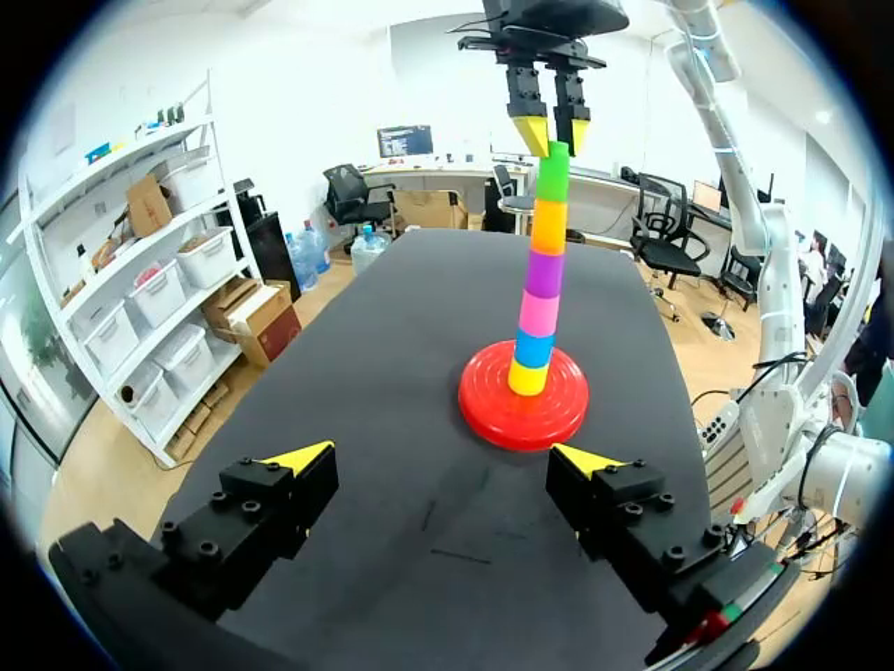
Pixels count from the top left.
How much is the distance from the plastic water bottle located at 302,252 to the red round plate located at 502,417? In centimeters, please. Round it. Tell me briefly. Somewhere around 250 centimetres.
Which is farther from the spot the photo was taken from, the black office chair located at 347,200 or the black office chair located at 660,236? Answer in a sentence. The farther one is the black office chair located at 347,200.
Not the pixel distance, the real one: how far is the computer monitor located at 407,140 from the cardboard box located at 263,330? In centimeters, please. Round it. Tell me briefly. approx 233 centimetres
